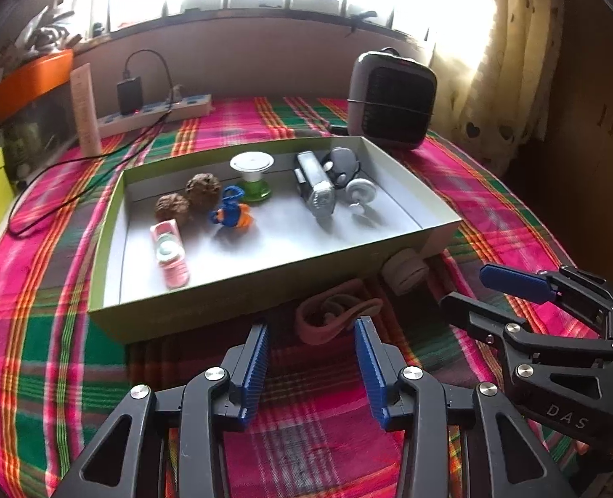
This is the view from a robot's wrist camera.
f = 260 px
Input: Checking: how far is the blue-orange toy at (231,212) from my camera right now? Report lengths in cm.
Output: 17.3cm
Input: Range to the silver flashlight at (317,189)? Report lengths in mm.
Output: 187mm
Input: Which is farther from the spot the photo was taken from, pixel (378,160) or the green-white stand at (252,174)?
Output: Pixel (378,160)
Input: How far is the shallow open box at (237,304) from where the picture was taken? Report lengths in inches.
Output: 5.0in
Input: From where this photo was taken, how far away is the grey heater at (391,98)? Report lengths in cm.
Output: 27.5cm
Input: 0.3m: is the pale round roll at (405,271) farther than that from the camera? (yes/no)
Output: No
